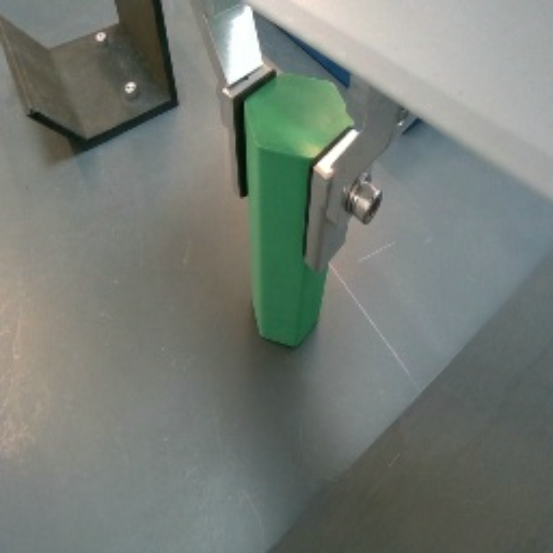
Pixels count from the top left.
I'd like to know which is nearer the camera: the spot at pixel (314, 424) or the rod at pixel (281, 217).
Answer: the rod at pixel (281, 217)
I'd like to know which is nearer the camera: the spot at pixel (230, 471) or the spot at pixel (96, 243).
Answer: the spot at pixel (230, 471)
Need the closer of the spot at pixel (44, 338) and the spot at pixel (420, 525) to the camera.
Answer: the spot at pixel (420, 525)
Tell me the distance between the camera and the spot at pixel (227, 33).
Answer: 4.9 inches
Say the depth of the spot at pixel (286, 163).
Answer: 4.6 inches
what is distance between the rod at pixel (281, 217) and the spot at pixel (44, 338)
Answer: 6.1 inches
